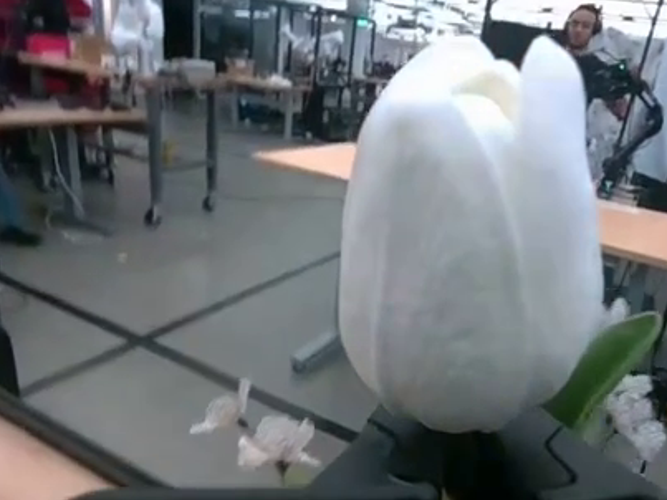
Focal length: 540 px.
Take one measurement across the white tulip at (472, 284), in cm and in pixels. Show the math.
Physical span ≈ 6.1 cm
Opposite edges: (472, 38), (472, 429)
Span in the image = 429 - 38 = 391 px
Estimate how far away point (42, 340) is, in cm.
216.5
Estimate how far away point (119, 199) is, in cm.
382.3
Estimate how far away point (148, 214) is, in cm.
351.1
